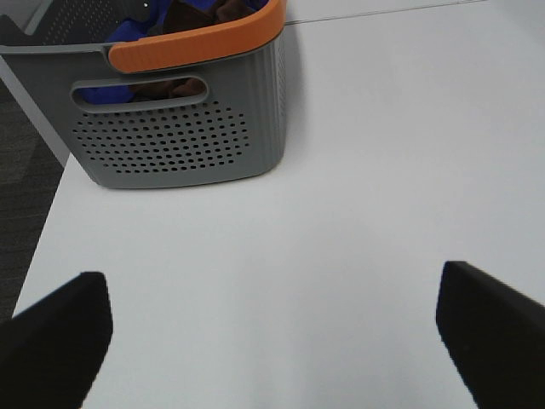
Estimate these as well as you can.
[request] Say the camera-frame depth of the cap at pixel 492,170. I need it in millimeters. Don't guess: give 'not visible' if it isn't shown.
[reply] not visible
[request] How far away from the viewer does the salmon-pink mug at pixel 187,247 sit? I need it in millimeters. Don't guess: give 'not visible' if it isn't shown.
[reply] not visible
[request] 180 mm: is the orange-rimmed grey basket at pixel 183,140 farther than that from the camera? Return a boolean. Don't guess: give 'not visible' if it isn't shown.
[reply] true
